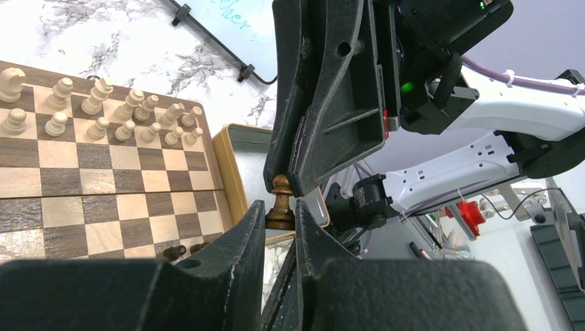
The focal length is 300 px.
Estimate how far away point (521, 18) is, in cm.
58.9
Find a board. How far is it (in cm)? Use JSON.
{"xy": [106, 198], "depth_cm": 30.6}
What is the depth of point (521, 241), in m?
2.192
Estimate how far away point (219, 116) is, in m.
0.517
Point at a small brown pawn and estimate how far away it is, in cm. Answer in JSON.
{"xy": [281, 216], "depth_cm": 13.8}
